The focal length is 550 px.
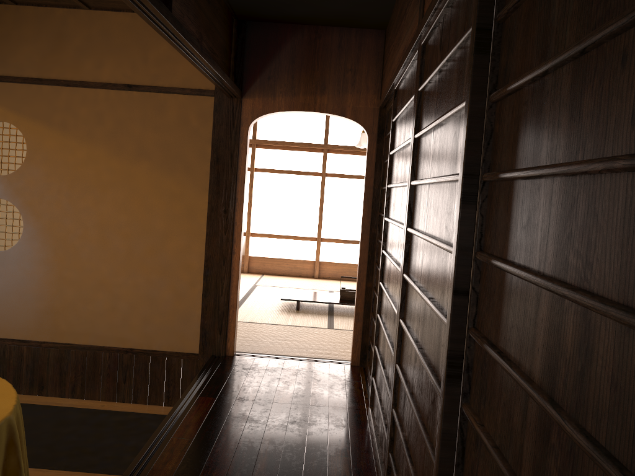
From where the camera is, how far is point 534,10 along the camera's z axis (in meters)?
1.11

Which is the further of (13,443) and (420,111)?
(13,443)

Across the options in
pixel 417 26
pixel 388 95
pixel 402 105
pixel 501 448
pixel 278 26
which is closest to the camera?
pixel 501 448

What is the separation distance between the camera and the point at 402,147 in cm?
269

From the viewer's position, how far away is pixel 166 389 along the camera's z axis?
4.33m

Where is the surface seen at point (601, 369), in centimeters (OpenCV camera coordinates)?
(39, 20, 75)

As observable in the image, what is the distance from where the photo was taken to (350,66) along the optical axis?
4.17 meters

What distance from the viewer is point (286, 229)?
41.2 ft

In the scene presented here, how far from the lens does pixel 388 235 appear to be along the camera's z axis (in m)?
3.14

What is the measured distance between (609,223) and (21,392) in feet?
15.5

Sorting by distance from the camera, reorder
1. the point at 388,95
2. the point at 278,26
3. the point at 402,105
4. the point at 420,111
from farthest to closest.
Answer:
the point at 278,26, the point at 388,95, the point at 402,105, the point at 420,111

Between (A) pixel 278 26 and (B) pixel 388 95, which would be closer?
(B) pixel 388 95

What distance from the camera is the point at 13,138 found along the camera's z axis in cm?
543

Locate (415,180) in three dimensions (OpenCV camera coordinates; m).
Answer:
(0.38, -0.16, 2.17)

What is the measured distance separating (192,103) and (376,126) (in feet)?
4.65

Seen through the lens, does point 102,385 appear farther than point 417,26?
Yes

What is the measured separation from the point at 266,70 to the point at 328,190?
27.8 feet

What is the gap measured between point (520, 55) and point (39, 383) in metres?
4.44

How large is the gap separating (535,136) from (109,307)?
3.94 metres

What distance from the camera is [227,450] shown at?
2772mm

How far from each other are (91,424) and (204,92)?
8.41 ft

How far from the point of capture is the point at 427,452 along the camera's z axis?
5.34ft

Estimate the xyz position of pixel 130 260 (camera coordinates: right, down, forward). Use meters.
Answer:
(-1.46, 0.30, 4.29)
